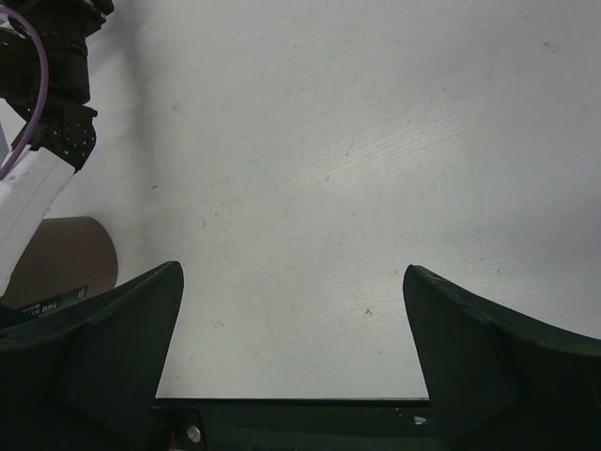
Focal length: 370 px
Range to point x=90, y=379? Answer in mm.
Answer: About 84 mm from the camera.
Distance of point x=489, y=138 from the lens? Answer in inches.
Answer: I'd say 13.7 in.
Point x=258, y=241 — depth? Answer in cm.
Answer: It's 49.4 cm away.
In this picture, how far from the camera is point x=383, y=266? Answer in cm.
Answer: It's 41.7 cm away.
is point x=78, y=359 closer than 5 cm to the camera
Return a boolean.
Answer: false
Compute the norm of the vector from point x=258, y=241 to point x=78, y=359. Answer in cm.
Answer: That's roughly 41.5 cm.
